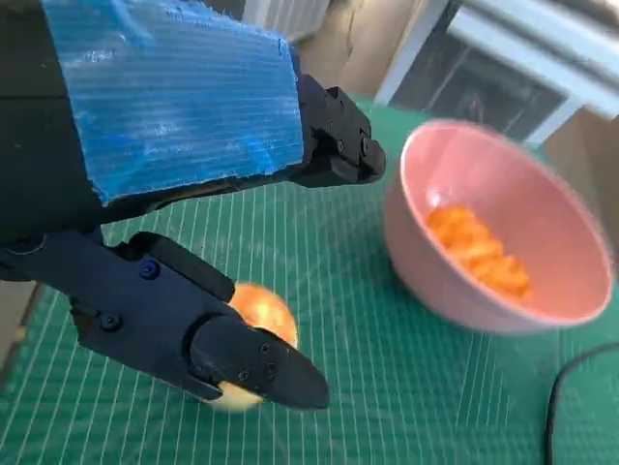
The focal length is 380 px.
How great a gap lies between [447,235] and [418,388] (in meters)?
0.124

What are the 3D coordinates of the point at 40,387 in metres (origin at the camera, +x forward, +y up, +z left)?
(0.208, -0.085, 0.149)

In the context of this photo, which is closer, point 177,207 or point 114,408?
point 114,408

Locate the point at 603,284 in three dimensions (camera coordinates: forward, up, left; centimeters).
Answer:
(27.6, -3.6, -21.7)

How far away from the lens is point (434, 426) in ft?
0.886

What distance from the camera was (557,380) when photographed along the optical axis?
0.329 meters

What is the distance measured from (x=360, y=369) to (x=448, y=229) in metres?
0.138

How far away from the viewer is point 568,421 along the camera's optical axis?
12.17 inches

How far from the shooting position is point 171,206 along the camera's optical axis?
0.990ft

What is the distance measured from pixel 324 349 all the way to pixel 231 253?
101mm

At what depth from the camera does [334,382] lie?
0.265m

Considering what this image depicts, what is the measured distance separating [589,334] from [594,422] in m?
0.093

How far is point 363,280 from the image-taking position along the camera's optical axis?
0.323 metres

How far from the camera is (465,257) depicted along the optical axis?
30.2 cm

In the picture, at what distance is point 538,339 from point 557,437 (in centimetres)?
8.4

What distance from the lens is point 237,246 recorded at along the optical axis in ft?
0.985

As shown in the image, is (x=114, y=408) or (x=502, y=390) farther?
(x=502, y=390)

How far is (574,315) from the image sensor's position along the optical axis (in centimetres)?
25.3

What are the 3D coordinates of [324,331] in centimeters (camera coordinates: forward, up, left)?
(28.4, -7.2, -1.2)

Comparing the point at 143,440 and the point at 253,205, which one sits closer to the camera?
the point at 143,440

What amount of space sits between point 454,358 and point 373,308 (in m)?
0.077
